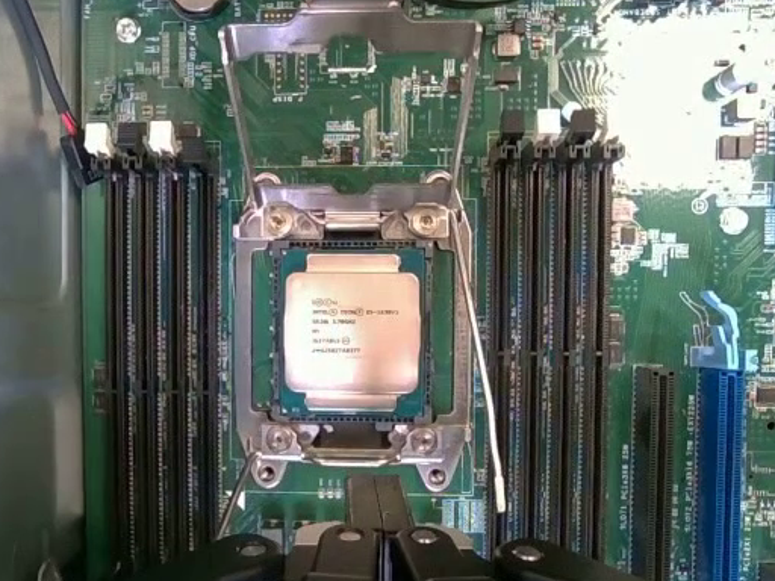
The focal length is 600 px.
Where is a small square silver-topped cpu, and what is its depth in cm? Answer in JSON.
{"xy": [353, 321], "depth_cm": 18.8}
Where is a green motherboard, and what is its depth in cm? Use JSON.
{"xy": [683, 276], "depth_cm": 19.0}
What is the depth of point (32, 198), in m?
0.176
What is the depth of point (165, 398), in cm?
19.9
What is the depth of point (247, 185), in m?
0.194
